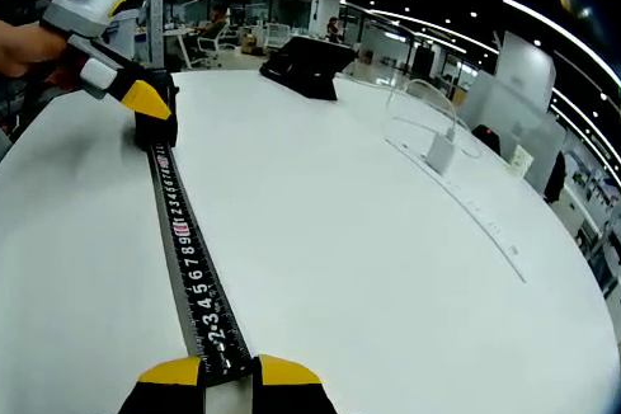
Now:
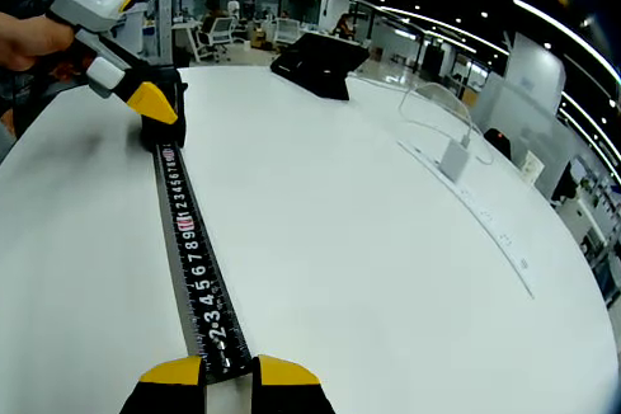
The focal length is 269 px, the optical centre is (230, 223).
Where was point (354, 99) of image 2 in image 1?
[342, 99]
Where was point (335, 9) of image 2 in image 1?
[326, 13]
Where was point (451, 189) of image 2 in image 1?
[438, 182]
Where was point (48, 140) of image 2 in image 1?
[44, 143]
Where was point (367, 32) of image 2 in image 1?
[357, 35]
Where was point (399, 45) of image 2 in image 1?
[389, 47]
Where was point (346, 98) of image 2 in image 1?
[333, 98]
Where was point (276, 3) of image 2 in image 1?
[266, 8]
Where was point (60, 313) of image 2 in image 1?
[58, 303]
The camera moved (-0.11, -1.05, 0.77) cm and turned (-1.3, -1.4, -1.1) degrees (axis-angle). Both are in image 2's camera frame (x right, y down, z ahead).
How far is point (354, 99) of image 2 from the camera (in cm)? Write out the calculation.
Same point in image 1: (342, 99)
Lens distortion: too large to triangulate
Depth ≈ 47.4 cm
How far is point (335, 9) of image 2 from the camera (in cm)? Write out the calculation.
Same point in image 1: (326, 13)
Lens distortion: too large to triangulate
Depth ≈ 404.6 cm
